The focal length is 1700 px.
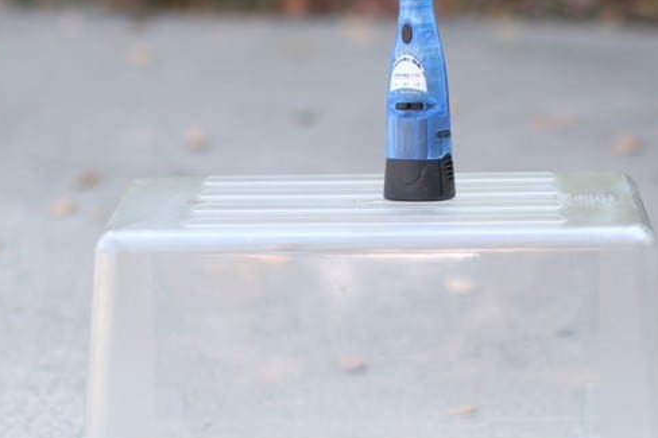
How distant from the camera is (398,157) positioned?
3.20 m

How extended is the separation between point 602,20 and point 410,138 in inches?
256

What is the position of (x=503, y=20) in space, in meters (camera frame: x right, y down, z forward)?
(0.96, -1.09, 9.40)

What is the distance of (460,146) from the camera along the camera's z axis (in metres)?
6.70

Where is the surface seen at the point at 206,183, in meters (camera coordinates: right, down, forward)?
(-0.25, -0.07, 3.53)

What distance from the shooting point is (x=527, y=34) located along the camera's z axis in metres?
8.92

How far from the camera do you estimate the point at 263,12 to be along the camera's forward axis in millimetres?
9874

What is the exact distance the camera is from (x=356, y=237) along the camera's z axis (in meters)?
2.94

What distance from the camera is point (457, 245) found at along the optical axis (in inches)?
114

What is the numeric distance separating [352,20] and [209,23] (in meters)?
0.80

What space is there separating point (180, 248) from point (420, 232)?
418mm

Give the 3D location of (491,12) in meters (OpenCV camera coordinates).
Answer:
(0.92, -1.17, 9.70)

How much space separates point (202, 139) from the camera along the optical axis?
6.92 metres

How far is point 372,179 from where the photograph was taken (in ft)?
11.7

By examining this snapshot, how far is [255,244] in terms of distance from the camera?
2.95 m

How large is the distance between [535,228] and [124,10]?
24.4ft
